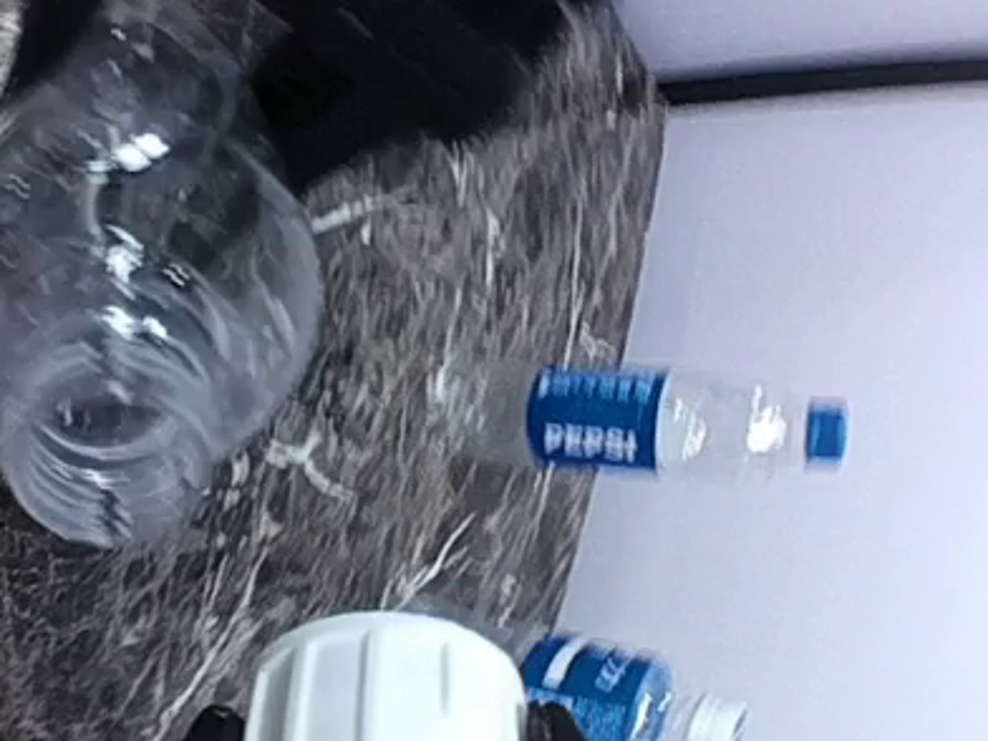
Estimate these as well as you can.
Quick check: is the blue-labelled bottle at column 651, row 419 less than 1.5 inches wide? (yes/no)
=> No
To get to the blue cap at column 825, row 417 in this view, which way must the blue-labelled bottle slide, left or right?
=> right
